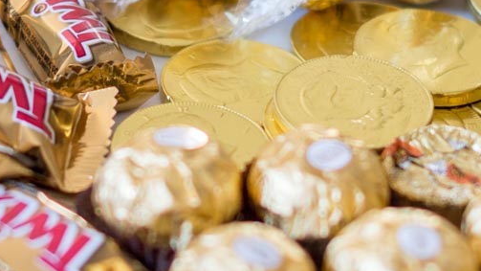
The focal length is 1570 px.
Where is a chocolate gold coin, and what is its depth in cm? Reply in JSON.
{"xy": [353, 99], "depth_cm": 37.4}
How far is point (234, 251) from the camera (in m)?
0.310
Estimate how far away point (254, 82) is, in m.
0.390
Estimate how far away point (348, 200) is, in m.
0.326
